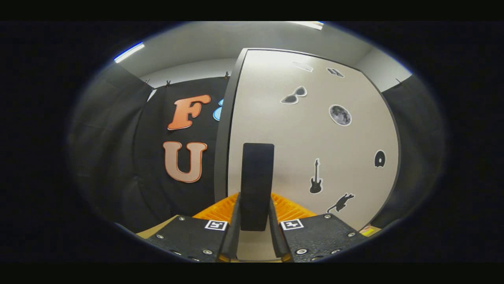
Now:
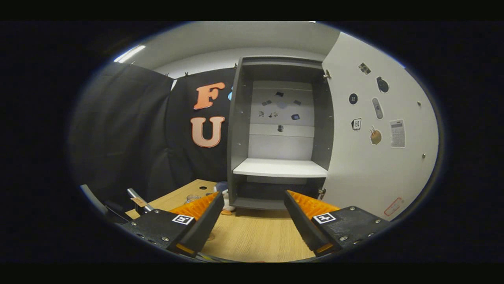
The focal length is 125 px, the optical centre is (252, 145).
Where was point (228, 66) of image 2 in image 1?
[217, 75]
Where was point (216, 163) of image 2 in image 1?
[200, 202]
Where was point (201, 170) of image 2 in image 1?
[181, 208]
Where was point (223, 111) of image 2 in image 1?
[206, 136]
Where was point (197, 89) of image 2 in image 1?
[176, 102]
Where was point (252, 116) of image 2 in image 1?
hidden
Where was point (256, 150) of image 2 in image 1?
hidden
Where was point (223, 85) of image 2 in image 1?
[208, 98]
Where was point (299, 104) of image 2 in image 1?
hidden
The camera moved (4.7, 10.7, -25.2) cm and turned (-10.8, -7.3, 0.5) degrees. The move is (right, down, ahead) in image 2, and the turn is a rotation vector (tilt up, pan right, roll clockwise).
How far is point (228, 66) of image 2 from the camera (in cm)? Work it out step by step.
Match in image 1: (217, 75)
Lens distortion: too large to triangulate
Depth ≈ 111.1 cm
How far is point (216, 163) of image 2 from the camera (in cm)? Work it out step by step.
Match in image 1: (200, 202)
Lens distortion: too large to triangulate
Depth ≈ 102.0 cm
